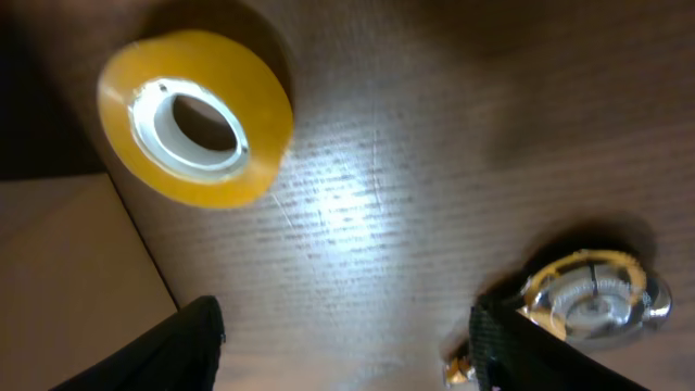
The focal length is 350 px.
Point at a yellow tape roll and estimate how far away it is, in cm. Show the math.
Position in the image: (249, 151)
Edges: (98, 80), (284, 150)
Size in pixels = √((284 - 98)² + (150 - 80)²) = 199 px
True size ≈ 5.7 cm
Distance from the camera = focal length × true size / size in pixels = 350 × 5.7 / 199 = 10.0 cm
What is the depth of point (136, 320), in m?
0.152
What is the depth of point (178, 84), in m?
0.100
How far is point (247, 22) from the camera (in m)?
0.106
